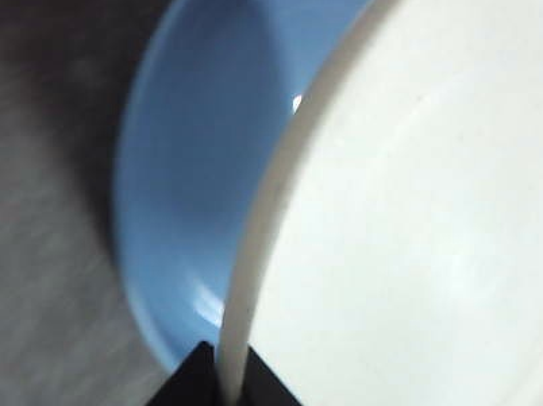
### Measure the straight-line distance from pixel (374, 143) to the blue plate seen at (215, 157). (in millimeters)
94mm.

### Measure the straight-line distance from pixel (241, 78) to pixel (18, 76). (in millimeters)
75mm.

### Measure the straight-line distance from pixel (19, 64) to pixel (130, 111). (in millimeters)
35mm.

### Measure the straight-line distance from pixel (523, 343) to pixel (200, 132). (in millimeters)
129mm.

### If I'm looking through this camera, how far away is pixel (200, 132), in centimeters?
21.1cm.

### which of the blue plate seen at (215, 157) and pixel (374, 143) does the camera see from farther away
The blue plate seen at (215, 157).

